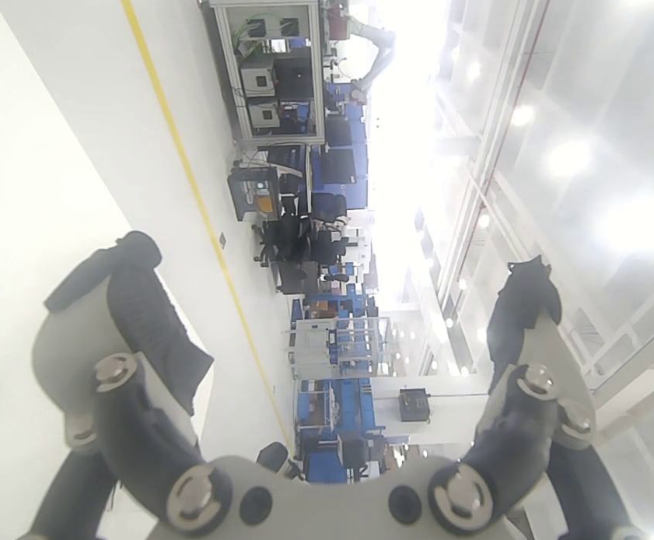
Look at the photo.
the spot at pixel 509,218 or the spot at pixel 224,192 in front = The spot at pixel 224,192.
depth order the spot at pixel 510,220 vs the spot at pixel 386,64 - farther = The spot at pixel 510,220.
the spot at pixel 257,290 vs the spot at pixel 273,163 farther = The spot at pixel 257,290.
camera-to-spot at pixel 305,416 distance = 6.18 meters.
